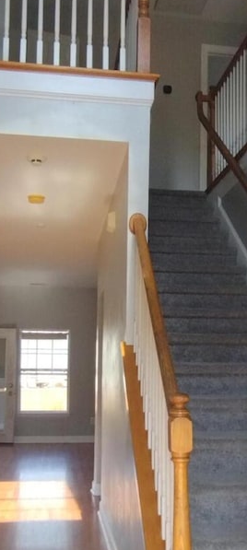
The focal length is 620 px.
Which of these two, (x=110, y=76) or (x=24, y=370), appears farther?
(x=24, y=370)

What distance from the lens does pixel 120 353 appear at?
3.82 meters

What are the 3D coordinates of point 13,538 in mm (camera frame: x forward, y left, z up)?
(4623, 844, -2026)

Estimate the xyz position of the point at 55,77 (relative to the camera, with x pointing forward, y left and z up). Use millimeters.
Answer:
(3594, 372, 1085)

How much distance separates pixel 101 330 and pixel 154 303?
126 inches

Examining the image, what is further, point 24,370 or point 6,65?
point 24,370

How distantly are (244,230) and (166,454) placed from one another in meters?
2.98

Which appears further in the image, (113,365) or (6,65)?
(113,365)

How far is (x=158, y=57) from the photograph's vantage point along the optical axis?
7.48m

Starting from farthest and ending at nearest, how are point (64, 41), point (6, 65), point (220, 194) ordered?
point (64, 41) > point (220, 194) > point (6, 65)

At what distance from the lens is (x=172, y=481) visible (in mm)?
2167

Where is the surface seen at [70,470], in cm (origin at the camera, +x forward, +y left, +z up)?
(779, 68, -252)

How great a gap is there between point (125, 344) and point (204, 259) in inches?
64.0

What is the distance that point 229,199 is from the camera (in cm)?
549

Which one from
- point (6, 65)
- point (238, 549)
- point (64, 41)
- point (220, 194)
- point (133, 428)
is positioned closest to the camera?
point (238, 549)

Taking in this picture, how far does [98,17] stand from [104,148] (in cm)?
445

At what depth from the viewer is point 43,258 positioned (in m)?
7.79

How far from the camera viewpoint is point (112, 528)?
162 inches

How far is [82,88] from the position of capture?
361 cm

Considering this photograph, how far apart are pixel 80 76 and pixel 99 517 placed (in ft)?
11.8

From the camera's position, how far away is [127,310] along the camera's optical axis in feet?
11.9

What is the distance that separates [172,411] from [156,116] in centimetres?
581

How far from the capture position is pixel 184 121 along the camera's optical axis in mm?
7487
